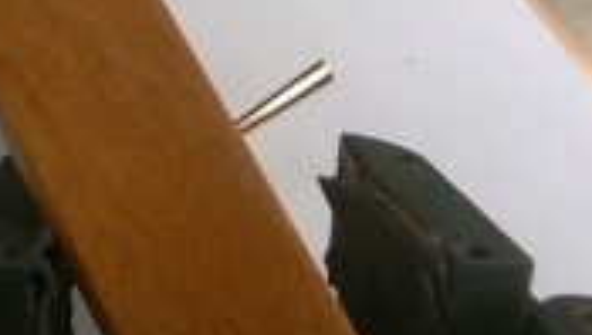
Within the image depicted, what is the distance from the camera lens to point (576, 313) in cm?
7.7

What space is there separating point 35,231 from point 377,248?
0.041 meters

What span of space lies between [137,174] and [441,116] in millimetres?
283

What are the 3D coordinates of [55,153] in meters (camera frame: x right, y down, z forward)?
(-0.025, -0.001, 0.075)

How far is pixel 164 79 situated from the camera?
0.079 meters

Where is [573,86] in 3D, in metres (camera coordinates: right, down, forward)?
(0.144, -0.044, 0.430)

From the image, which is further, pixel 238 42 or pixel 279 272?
pixel 238 42

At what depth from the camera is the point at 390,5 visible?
37.0 centimetres

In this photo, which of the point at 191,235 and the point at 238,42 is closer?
the point at 191,235

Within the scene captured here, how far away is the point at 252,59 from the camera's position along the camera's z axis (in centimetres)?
29.6

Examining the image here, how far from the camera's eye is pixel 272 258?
7.8 cm

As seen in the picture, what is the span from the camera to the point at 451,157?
0.337 meters

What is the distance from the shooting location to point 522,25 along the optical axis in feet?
1.426

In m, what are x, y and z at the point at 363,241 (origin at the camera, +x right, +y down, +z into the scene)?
(0.008, 0.009, 0.096)

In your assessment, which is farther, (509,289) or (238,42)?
(238,42)

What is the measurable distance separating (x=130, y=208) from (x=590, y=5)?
2278 millimetres

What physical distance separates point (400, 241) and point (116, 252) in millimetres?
33

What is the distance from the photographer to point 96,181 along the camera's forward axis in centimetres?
7.5

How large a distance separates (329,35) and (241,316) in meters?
0.267

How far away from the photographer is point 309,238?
0.267 meters
